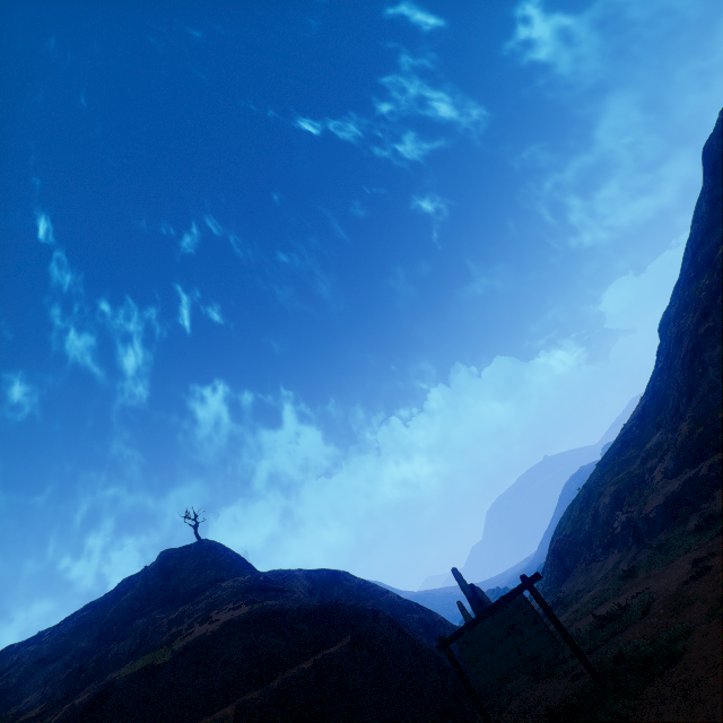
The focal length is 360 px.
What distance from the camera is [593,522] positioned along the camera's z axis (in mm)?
32156

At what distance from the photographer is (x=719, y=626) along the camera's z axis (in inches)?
259

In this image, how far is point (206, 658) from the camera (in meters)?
13.0

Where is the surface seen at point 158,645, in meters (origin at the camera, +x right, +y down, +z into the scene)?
(-10.11, 14.16, 18.02)

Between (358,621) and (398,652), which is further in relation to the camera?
(358,621)

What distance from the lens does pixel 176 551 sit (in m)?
36.2

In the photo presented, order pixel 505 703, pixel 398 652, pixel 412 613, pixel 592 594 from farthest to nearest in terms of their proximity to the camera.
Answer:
pixel 412 613
pixel 592 594
pixel 398 652
pixel 505 703

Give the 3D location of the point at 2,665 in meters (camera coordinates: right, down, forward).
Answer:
(-28.08, 23.83, 28.30)

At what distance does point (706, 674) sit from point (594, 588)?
20.9 m

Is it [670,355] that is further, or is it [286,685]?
[670,355]

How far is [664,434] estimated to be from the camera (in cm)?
2730

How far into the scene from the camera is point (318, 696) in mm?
10336

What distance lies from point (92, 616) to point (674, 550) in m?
41.7

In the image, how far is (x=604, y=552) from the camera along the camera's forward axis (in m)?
27.6

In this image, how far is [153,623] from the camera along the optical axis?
24594 millimetres

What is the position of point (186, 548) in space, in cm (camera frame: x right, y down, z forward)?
(-1768, 1894, 3662)

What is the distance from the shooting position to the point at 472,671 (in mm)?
8445

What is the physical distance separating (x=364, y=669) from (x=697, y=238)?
44048 mm

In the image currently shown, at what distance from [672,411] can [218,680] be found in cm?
3221

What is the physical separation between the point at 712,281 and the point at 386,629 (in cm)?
2870

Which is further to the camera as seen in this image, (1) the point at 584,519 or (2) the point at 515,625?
(1) the point at 584,519

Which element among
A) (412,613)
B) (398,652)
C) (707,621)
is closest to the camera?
(707,621)

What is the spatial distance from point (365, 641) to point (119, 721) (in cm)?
820
